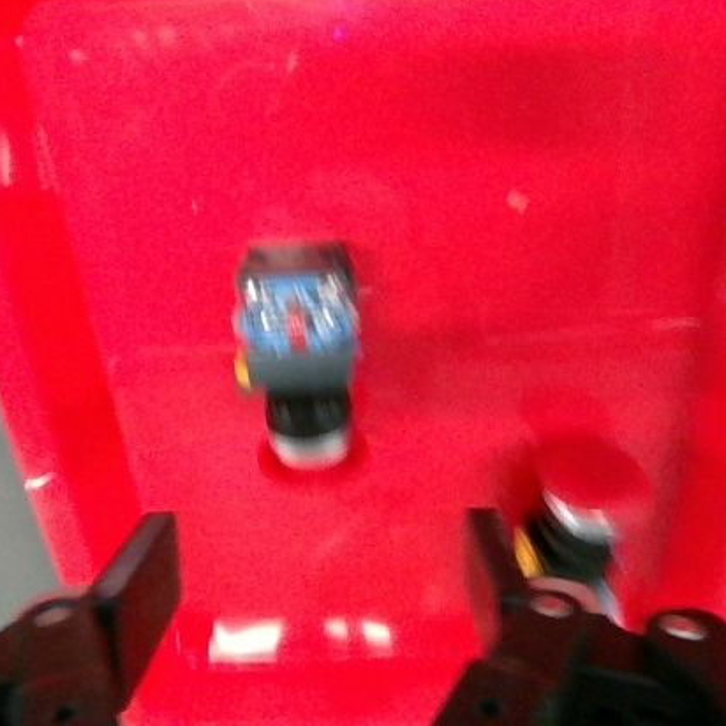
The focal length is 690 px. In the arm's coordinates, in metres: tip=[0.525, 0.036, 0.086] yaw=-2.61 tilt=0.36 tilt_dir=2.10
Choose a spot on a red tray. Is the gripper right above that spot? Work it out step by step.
Red tray: at (503, 145)
Where the gripper would land: (333, 422)
Error right in the image ≈ 0.055 m
Error up in the image ≈ 0.081 m
Image right, in the arm's axes = (cos(yaw), sin(yaw)) = (cos(-2.61), sin(-2.61)) = (-0.862, -0.507)
Image up, in the arm's axes = (-sin(yaw), cos(yaw)) = (0.507, -0.862)
Move = error right * image right + error up * image up = 0.055 * (-0.862, -0.507) + 0.081 * (0.507, -0.862) = (-0.006, -0.098) m
Target = tip + move = (0.525, 0.036) + (-0.006, -0.098) = (0.519, -0.062) m
Distance to move = sqrt((-0.006)^2 + (-0.098)^2) = 0.098 m
Lined up (within 0.02 m)? 0.098 >= 0.02, so no
